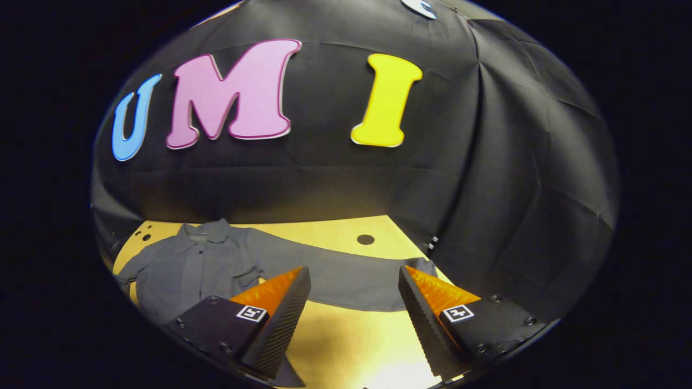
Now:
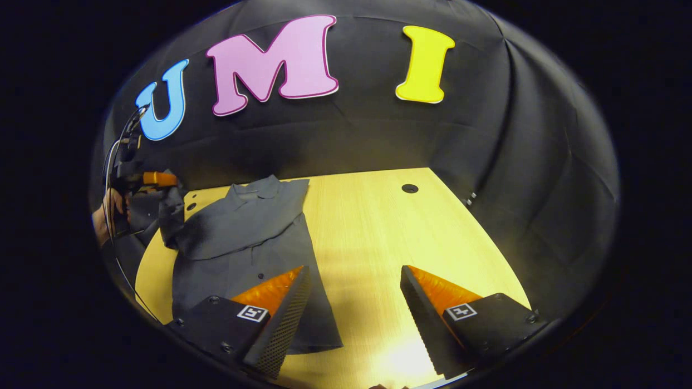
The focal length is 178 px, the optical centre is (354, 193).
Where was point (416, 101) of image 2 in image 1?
[373, 145]
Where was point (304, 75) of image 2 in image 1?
[256, 112]
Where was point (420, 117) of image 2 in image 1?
[377, 162]
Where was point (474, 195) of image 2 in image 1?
[435, 238]
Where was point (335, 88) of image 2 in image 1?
[287, 129]
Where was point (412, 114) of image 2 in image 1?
[369, 159]
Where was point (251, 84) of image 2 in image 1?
[203, 117]
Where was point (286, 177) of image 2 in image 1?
[236, 222]
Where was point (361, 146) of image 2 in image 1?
[312, 193]
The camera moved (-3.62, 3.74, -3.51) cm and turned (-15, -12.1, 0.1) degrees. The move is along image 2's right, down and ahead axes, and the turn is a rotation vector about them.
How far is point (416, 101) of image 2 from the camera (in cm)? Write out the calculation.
Match in image 1: (373, 145)
Lens distortion: too large to triangulate
Depth by eye ≈ 45.2 cm
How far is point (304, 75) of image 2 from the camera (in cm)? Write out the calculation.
Match in image 1: (256, 112)
Lens distortion: too large to triangulate
Depth by eye ≈ 34.3 cm
